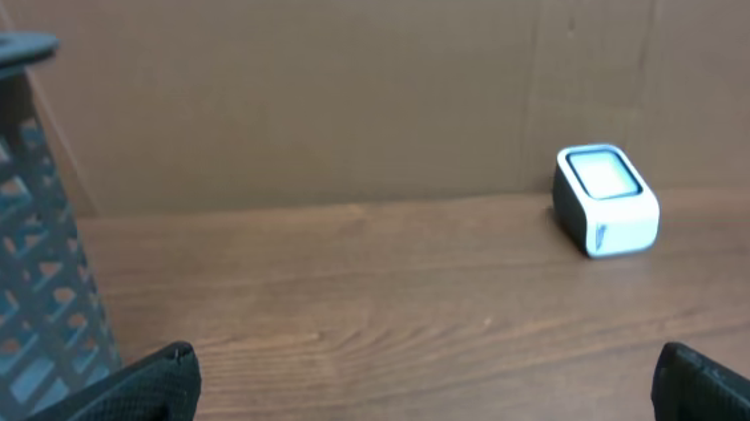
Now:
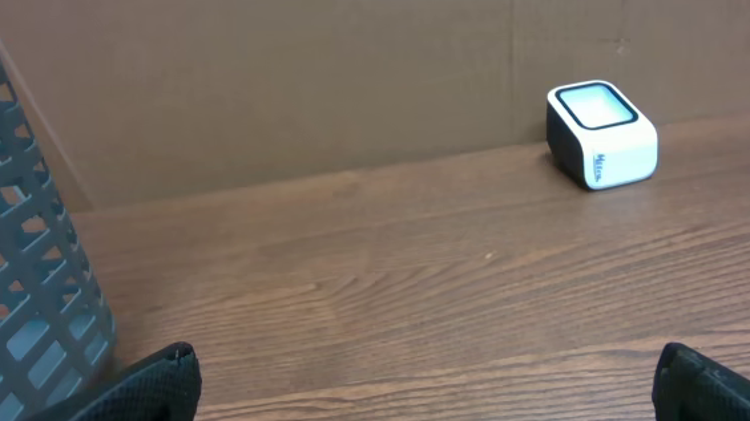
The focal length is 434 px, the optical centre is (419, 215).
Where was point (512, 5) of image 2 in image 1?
[532, 64]
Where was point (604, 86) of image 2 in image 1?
[613, 153]
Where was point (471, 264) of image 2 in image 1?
[470, 329]
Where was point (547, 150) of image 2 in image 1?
[550, 204]
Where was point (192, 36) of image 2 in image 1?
[213, 61]
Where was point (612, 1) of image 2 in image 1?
[629, 69]
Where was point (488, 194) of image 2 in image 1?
[491, 249]
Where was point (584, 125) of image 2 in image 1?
[590, 194]
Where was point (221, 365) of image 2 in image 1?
[223, 417]
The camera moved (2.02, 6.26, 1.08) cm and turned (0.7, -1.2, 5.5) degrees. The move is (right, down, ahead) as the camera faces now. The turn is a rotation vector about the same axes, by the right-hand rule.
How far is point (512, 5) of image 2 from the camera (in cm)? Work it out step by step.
Match in image 1: (532, 64)
Lens distortion: small
Corrected for the turn = (532, 64) rotated by (-0.7, 1.2, -5.5) degrees = (526, 59)
Shift in y = 59 - 5 = 54 px
Pixels from centre = 59 - 215 = -156 px
Depth = (focal length × move down - pixels from centre × move ahead) / shift = (434 × 6.26 - (-156) × 1.08) / 54 = (2716.84 - (-168.48)) / 54 = 2885.32 / 54 = 53.4 cm
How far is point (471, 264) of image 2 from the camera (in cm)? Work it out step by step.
Match in image 1: (470, 329)
Lens distortion: small
Corrected for the turn = (470, 329) rotated by (-0.7, 1.2, -5.5) degrees = (490, 329)
Shift in y = 329 - 264 = 65 px
Pixels from centre = 329 - 215 = 114 px
Depth = (focal length × move down - pixels from centre × move ahead) / shift = (434 × 6.26 - 114 × 1.08) / 65 = (2716.84 - 123.12) / 65 = 2593.72 / 65 = 39.9 cm
